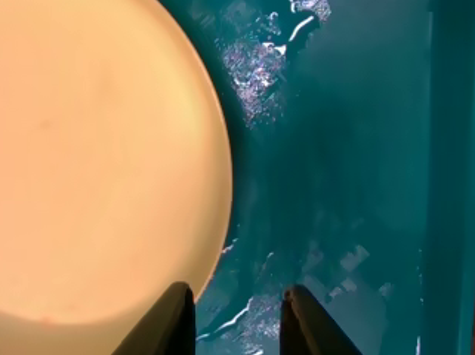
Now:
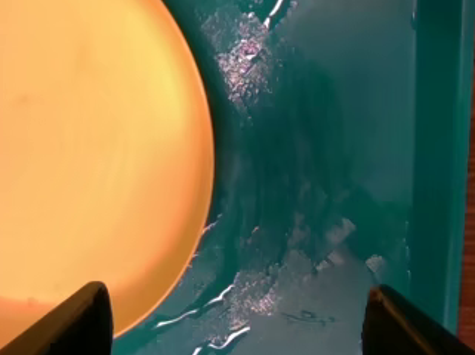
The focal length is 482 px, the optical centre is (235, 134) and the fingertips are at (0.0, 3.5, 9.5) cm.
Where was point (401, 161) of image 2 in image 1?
[416, 191]
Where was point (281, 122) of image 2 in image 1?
[298, 149]
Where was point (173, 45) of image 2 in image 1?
[193, 73]
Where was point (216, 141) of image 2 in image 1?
[234, 168]
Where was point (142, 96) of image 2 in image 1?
[162, 123]
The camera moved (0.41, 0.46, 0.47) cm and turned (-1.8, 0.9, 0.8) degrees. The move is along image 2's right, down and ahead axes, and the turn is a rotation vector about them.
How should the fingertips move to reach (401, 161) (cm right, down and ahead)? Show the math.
Match in image 1: (416, 191)
Lens distortion: small, but the shift is too small to rely on once the turn is undone
Depth: about 18.5 cm
Right of the camera = (x - centre x) * depth / focal length = (401 - 235) * 18.5 / 482 = 6.4 cm
Down from the camera = (y - centre y) * depth / focal length = (161 - 134) * 18.5 / 482 = 1.0 cm
Offset = (right, down, depth) - fingertips = (6.4, 1.0, 18.5) - (0.0, 3.5, 9.5) = (6.4, -2.5, 9.0) cm
If I closed now, would that point be between the fingertips? no
